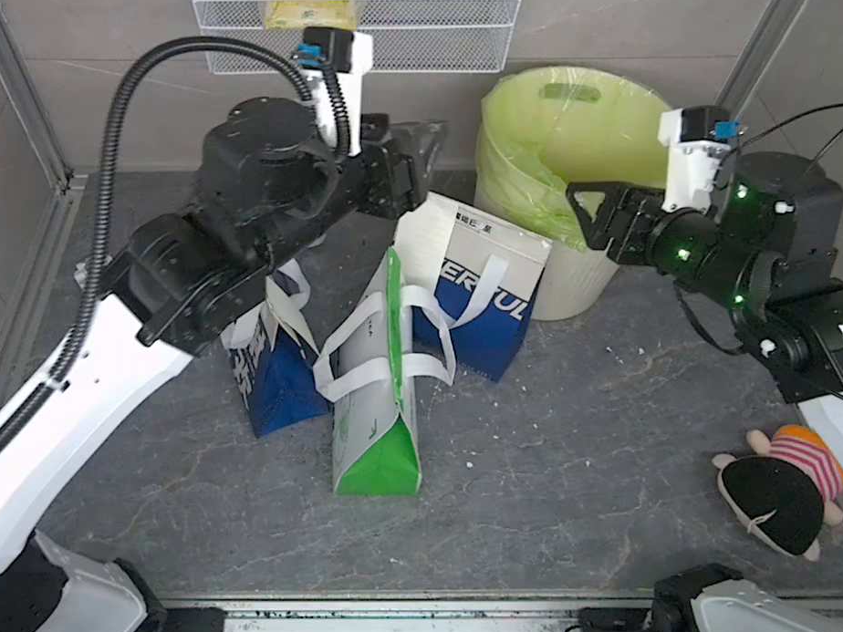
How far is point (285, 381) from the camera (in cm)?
87.1
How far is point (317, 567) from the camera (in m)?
0.808
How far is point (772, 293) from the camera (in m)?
0.475
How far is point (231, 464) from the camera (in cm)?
89.1
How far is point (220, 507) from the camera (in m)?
0.852
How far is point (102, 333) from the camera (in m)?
0.414
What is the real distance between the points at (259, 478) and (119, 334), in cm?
53.6
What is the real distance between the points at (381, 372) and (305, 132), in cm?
37.2
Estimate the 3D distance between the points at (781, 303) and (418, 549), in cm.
53.1
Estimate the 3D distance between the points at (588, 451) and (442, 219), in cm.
38.0
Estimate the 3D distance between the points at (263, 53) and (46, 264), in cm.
82.5
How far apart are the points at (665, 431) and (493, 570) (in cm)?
31.6
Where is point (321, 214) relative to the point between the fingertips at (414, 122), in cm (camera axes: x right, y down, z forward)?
-7.8, 8.3, -10.5
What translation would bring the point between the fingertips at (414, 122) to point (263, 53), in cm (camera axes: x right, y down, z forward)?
-11.8, -2.8, -12.6
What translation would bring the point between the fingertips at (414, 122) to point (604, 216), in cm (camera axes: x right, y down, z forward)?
16.8, 8.3, 0.3
